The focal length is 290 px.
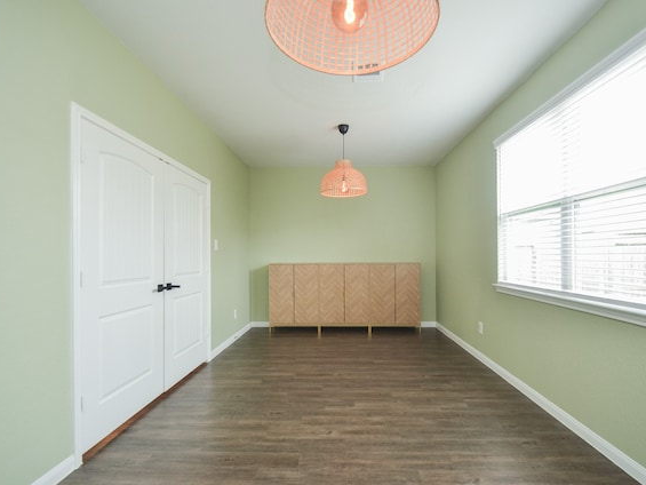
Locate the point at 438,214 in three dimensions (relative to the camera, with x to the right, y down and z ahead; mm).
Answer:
(1846, -447, 4601)

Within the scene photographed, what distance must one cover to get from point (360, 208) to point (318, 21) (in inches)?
159

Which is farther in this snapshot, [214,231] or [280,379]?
[214,231]

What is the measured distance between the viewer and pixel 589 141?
1.77 metres

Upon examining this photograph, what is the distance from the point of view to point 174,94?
8.88 ft

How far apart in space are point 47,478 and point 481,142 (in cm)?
417

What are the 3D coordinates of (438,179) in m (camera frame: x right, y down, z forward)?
(1.85, -1.01, 4.60)

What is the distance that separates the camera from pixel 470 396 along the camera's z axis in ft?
7.74

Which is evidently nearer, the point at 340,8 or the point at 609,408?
the point at 340,8

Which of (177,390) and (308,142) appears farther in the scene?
(308,142)

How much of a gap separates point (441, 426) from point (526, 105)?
8.37 ft

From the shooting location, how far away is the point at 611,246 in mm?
1623

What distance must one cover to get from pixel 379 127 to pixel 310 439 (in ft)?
9.81

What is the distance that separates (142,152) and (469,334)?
3.77 metres

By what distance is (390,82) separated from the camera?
240 centimetres

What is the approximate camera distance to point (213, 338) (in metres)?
3.46

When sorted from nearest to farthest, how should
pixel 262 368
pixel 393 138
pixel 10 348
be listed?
pixel 10 348 → pixel 262 368 → pixel 393 138

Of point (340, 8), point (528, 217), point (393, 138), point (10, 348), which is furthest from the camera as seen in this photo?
point (393, 138)

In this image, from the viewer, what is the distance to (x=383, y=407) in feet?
7.29

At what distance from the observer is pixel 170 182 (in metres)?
2.66

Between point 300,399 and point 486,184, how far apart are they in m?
2.77

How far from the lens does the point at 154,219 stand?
2421 mm

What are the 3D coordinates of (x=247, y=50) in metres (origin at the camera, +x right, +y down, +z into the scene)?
(-0.53, -1.35, 2.10)
